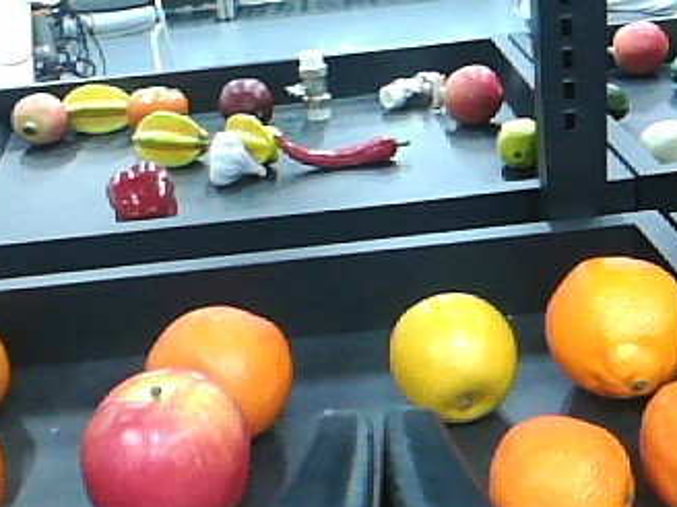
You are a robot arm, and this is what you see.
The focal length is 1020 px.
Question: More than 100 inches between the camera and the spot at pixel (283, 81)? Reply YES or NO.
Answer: NO

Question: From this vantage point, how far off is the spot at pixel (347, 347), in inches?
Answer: 31.8 inches

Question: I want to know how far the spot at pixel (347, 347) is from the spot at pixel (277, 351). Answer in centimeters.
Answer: 14.4 centimeters

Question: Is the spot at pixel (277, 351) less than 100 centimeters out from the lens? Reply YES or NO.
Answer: YES

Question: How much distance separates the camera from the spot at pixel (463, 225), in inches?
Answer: 35.8 inches

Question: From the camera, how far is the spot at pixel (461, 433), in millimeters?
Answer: 667 millimeters

